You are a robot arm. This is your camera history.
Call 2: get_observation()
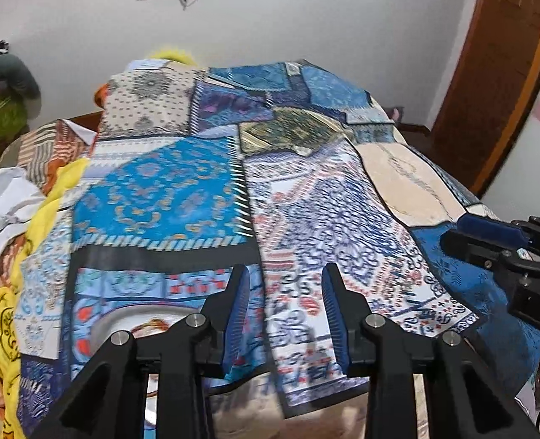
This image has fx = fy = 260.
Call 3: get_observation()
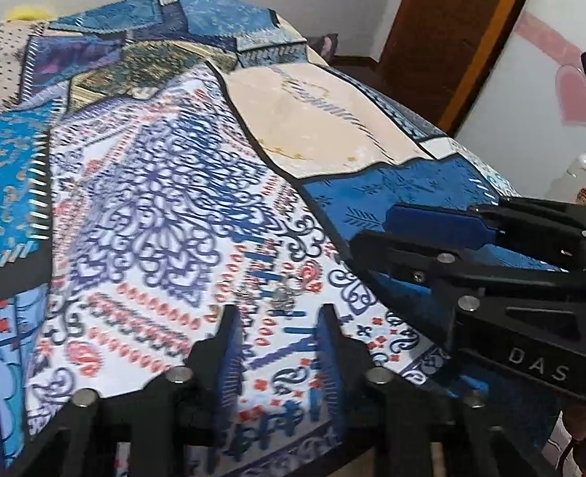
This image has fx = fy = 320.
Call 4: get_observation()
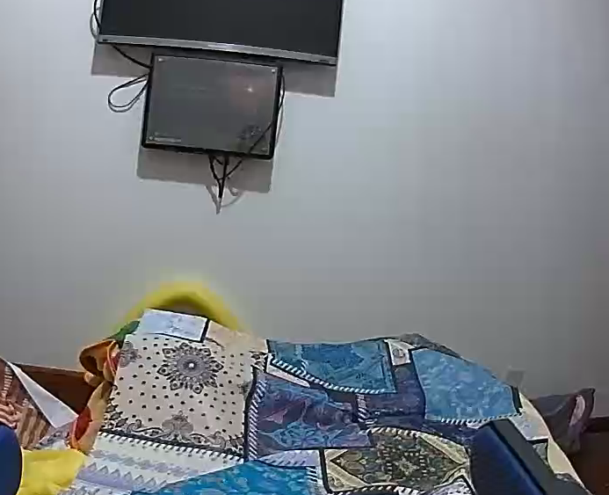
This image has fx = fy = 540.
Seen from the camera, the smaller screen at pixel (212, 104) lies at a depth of one hundred fifty-five centimetres.
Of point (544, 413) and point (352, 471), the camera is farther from point (544, 413).
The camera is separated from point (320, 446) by seventy-three centimetres.
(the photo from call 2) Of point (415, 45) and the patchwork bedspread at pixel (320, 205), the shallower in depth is the patchwork bedspread at pixel (320, 205).
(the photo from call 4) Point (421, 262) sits one hundred eighty-two centimetres from the camera.
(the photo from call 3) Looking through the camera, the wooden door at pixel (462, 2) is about one hundred twenty-four centimetres away.
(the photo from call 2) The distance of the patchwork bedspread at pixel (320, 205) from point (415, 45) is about one hundred ninety-two centimetres.
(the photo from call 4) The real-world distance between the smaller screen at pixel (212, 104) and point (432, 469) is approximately one hundred twenty centimetres.
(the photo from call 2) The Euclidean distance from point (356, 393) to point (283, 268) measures twelve centimetres.
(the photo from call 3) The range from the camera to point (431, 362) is eleven centimetres.
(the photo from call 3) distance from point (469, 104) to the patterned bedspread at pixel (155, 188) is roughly one hundred twenty-six centimetres
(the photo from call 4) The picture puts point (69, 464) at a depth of sixty-six centimetres.
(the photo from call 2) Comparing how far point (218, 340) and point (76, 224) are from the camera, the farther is point (76, 224).
